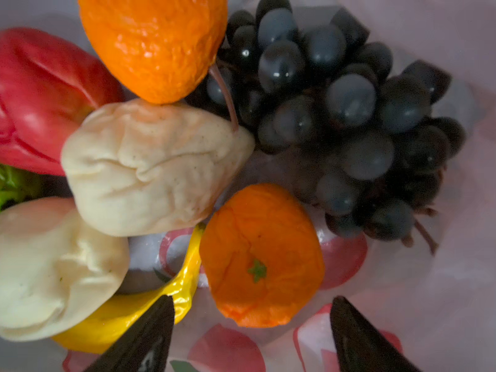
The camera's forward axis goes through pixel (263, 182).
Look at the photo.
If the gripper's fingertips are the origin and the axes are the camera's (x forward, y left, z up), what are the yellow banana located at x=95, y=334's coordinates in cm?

(3.6, 9.7, -3.6)

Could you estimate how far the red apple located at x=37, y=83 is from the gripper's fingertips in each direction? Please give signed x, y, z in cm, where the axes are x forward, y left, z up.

(-0.7, 8.9, 9.1)

